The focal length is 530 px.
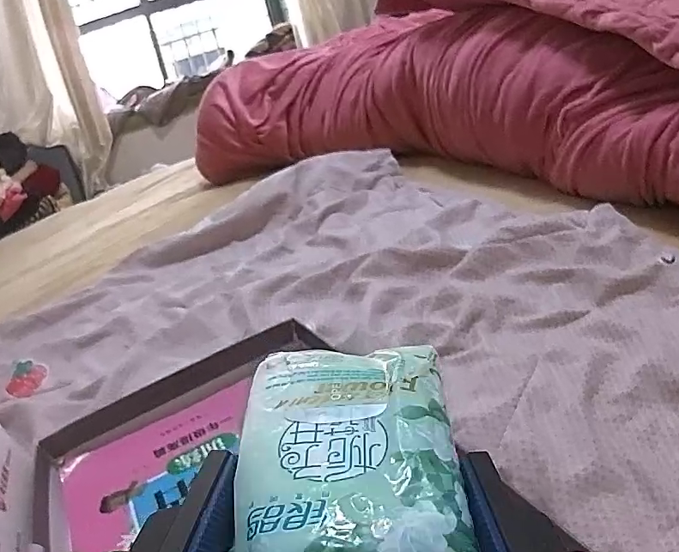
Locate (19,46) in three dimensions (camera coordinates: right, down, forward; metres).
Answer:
(-1.654, -1.228, 2.206)

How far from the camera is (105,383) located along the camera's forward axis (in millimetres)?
436

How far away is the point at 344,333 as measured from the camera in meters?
0.401

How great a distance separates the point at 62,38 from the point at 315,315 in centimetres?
260.8

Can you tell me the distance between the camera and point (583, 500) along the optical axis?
0.212m

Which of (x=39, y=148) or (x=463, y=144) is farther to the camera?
(x=39, y=148)

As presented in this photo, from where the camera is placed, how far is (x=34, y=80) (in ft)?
7.522

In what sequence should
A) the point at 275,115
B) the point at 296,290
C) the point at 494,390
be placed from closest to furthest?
the point at 494,390
the point at 296,290
the point at 275,115

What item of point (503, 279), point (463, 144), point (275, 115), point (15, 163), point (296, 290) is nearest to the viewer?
point (503, 279)

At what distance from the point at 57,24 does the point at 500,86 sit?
8.296 ft

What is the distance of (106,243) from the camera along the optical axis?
99.6 cm

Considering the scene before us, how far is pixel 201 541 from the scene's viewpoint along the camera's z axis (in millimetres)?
83

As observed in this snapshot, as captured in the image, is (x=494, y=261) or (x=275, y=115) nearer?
(x=494, y=261)

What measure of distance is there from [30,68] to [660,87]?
110.29 inches

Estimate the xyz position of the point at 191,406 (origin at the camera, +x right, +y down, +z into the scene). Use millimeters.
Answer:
(-110, 95, 374)

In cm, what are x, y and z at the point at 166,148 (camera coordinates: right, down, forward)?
(-97.1, -73.4, 283.4)

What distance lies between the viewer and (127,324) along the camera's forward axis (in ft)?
1.796

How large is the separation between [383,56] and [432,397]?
87.6 centimetres

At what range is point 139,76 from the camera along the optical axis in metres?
3.252

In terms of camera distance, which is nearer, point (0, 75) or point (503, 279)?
point (503, 279)

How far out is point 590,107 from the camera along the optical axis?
0.498 m

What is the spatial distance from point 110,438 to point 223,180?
35.54 inches

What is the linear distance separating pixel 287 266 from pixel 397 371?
453 mm
